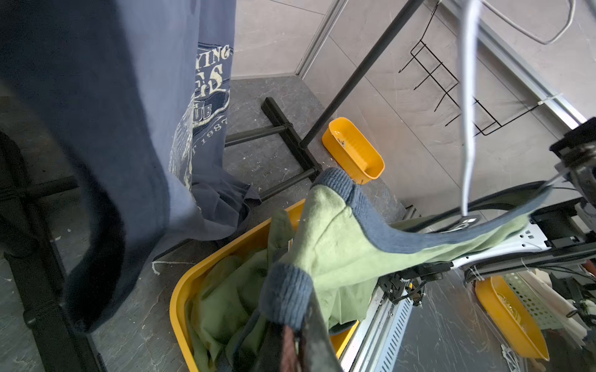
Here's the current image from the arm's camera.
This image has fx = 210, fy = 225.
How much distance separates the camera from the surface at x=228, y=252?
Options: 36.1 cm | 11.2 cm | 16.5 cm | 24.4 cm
36.1 cm

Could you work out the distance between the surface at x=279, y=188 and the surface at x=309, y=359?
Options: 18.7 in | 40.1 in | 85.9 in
18.7 in

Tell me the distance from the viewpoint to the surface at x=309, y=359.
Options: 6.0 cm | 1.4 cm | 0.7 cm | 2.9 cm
6.0 cm

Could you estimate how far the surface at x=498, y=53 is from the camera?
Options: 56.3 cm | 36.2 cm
56.3 cm

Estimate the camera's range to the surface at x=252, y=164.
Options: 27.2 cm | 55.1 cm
55.1 cm

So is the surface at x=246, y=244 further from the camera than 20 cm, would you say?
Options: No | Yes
Yes

